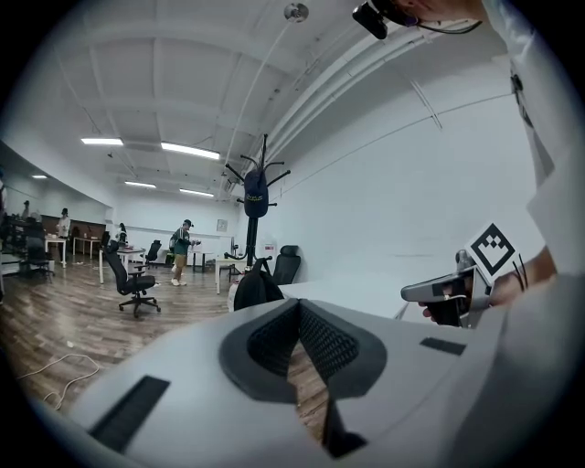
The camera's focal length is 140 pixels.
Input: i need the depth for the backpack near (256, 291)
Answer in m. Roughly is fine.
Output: From where the picture was taken, the backpack near (256, 291) is about 0.6 m away.
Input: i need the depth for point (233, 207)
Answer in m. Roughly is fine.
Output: From where the picture was taken, point (233, 207) is about 4.9 m away.
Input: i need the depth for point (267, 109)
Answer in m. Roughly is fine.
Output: From where the picture was taken, point (267, 109) is about 2.0 m away.
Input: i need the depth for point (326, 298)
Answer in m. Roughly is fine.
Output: From where the picture was taken, point (326, 298) is about 0.9 m away.
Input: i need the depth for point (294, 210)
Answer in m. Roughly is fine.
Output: From where the picture was taken, point (294, 210) is about 2.1 m away.
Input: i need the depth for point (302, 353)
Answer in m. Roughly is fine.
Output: From where the picture was taken, point (302, 353) is about 1.1 m away.
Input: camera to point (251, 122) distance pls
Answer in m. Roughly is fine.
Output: Looking through the camera, point (251, 122) is about 2.2 m away.
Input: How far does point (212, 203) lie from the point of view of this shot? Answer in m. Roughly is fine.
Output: The depth of point (212, 203) is 4.6 m.
